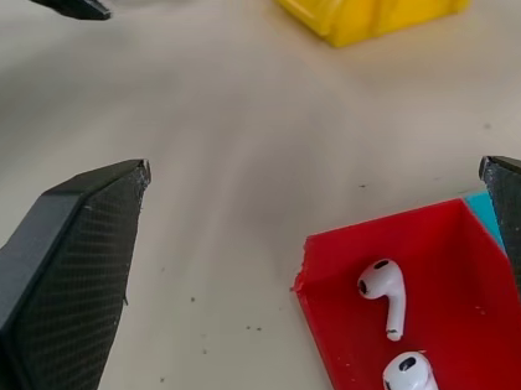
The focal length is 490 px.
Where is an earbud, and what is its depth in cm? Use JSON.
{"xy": [382, 279], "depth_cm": 20.8}
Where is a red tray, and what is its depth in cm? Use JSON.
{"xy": [436, 263], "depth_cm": 22.7}
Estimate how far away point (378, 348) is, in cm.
19.9
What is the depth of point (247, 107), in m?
0.322
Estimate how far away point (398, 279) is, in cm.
21.1
